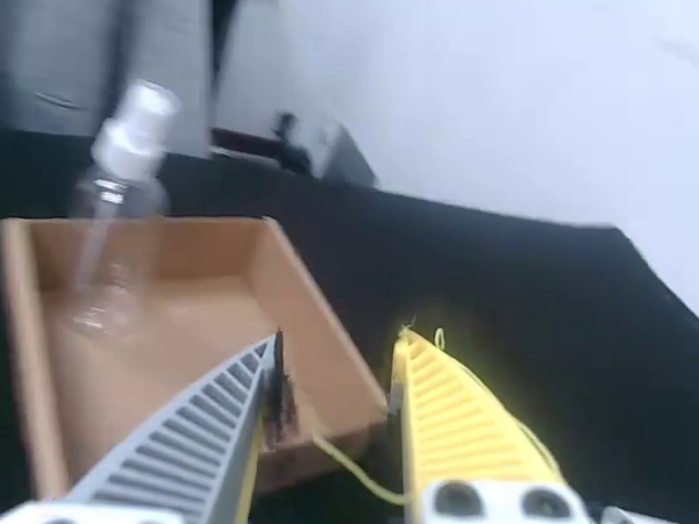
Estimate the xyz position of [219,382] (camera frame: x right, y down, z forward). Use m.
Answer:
(-0.026, 0.024, 0.106)

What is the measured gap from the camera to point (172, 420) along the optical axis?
3.68 inches

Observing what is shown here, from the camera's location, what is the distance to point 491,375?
41.7 centimetres

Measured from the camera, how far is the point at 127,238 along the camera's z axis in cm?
26.7

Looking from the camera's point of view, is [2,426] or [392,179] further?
[392,179]

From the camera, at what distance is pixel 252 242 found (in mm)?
376

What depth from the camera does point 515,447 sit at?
89mm

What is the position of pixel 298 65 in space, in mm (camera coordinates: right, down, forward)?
(-163, -627, 1676)

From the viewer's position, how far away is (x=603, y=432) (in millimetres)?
421

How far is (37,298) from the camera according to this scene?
0.989 feet

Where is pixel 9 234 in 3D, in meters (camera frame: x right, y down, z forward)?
(-0.168, -0.014, 0.260)

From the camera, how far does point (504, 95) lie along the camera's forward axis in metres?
1.07

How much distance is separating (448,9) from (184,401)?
1.26 meters

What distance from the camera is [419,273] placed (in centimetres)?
48.5

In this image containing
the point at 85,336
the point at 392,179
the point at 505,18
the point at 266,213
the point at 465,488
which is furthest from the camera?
the point at 392,179

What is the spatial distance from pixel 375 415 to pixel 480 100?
0.97 metres

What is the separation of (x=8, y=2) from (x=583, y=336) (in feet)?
2.07

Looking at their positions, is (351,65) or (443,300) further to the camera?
(351,65)

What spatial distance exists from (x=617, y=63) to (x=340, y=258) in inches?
27.95

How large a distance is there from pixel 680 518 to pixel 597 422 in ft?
0.27

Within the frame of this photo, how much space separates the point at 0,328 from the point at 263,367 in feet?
0.76

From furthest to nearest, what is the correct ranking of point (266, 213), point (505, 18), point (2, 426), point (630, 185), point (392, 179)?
point (392, 179), point (505, 18), point (630, 185), point (266, 213), point (2, 426)

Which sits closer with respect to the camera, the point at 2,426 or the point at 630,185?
the point at 2,426
